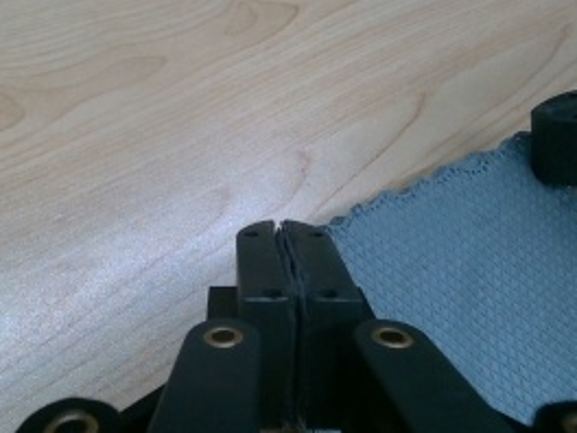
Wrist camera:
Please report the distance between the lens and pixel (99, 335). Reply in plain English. I'd say 116 millimetres.
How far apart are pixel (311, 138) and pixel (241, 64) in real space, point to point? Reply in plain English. 40 millimetres or so.
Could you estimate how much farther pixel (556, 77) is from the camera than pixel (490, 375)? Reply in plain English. I'd say 125 millimetres.
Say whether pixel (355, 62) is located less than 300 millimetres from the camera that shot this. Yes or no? Yes.
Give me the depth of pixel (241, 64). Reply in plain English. About 179 millimetres from the camera.
